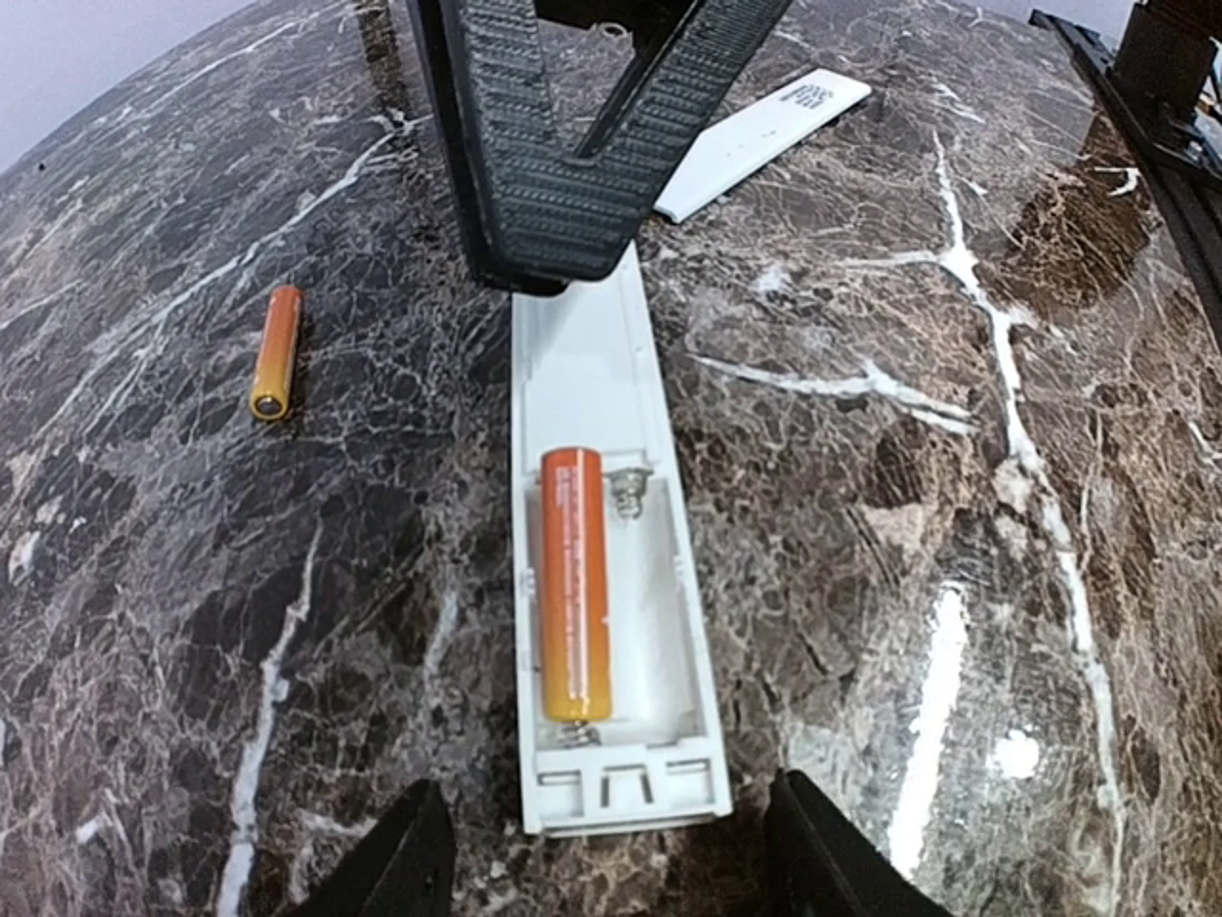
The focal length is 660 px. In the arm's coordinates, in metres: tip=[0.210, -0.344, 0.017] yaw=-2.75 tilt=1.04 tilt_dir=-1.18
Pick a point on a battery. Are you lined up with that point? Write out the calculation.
Battery: pixel (575, 606)
Going straight down, the gripper lands at: (610, 808)
Offset right in the picture ≈ -0.004 m
Offset up in the picture ≈ 0.029 m
Picture right, in the arm's axes = (cos(yaw), sin(yaw)) = (cos(-2.75), sin(-2.75)) = (-0.924, -0.382)
Picture up, in the arm's axes = (-sin(yaw), cos(yaw)) = (0.382, -0.924)
Move = offset right × picture right + offset up × picture up = -0.004 × (-0.924, -0.382) + 0.029 × (0.382, -0.924) = (0.015, -0.025) m
New position = tip + move = (0.210, -0.344) + (0.015, -0.025) = (0.225, -0.369) m
Length of the move = √(0.015² + (-0.025)²) = 0.029 m
Lined up (within 0.02 m)? 0.029 ≥ 0.02, so no
